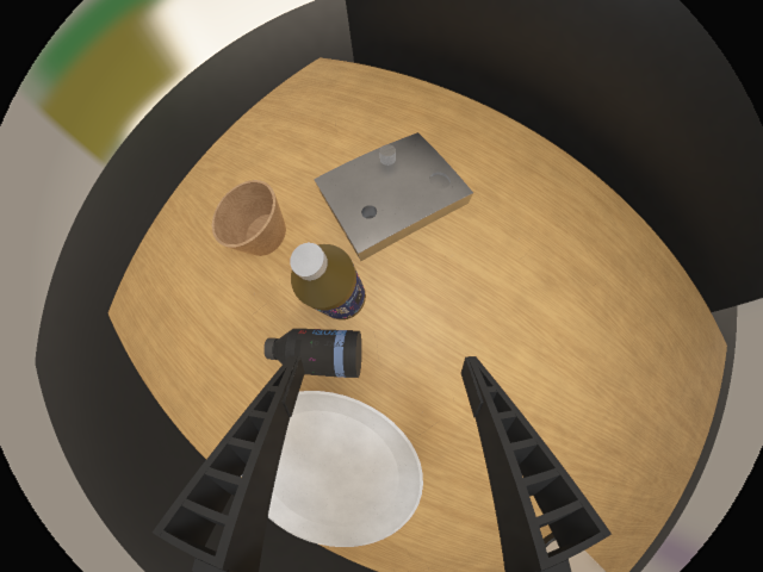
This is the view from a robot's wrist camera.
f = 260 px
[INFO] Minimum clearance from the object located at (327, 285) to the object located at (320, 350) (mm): 16 millimeters
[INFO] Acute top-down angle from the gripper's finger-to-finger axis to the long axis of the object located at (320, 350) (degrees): 1°
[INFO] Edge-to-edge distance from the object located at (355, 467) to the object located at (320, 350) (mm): 22 millimeters
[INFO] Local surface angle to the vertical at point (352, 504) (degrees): 90°
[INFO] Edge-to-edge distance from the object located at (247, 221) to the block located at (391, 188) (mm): 68 millimeters
